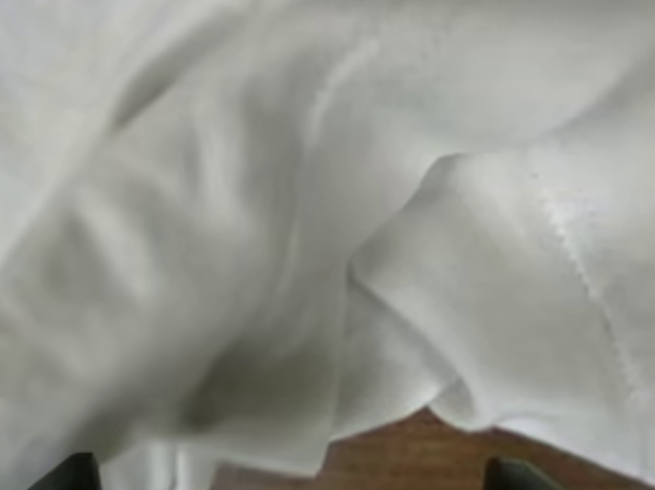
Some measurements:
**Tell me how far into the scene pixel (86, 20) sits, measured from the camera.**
Maybe 5.1 inches.

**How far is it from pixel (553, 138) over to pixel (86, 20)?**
Estimated: 3.4 inches.

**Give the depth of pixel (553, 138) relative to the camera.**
Roughly 4.9 inches from the viewpoint.

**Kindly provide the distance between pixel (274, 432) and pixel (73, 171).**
Straight line: 2.6 inches.

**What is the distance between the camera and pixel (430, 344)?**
Approximately 5.4 inches.

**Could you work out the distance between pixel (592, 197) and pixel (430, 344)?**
Close to 1.6 inches.

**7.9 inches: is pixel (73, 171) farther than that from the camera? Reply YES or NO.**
NO.

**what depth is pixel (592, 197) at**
Approximately 5.0 inches.

